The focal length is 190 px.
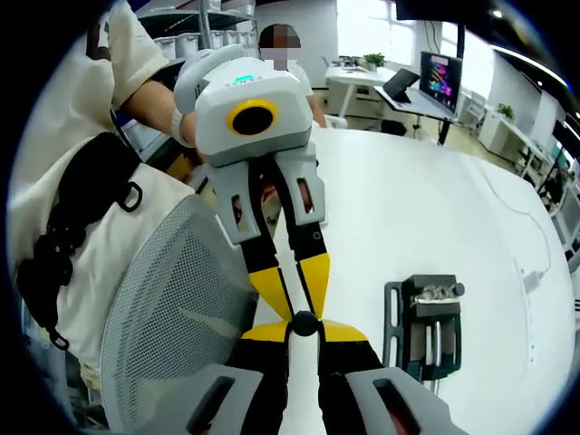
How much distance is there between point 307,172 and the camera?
0.132 metres

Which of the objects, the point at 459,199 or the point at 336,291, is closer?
the point at 336,291

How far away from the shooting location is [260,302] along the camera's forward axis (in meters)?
0.264

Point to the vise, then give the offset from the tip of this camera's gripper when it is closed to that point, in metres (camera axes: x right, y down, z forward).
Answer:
[426, 327], offset (0.164, 0.067, 0.065)

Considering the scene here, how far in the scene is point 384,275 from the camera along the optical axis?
0.270 metres

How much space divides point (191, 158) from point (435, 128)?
347.3 cm

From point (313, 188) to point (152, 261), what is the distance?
0.623 feet

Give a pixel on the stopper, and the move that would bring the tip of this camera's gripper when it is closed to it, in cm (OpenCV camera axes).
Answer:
[305, 323], offset (0.0, 0.0, -0.8)

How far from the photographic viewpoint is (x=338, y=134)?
0.535 m

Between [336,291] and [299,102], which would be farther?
[336,291]

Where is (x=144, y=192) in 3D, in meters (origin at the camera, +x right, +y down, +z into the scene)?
(-0.201, -0.049, 0.186)

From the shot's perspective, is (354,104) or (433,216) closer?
(433,216)

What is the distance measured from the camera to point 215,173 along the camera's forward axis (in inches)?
4.95

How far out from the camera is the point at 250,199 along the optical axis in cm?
12.8

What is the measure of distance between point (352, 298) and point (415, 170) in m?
0.372

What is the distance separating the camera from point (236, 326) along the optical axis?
0.830 feet

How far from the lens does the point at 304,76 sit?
80.3 cm

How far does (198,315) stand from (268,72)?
0.262 meters

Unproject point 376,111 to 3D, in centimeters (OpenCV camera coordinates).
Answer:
(122.8, -189.0, 246.8)
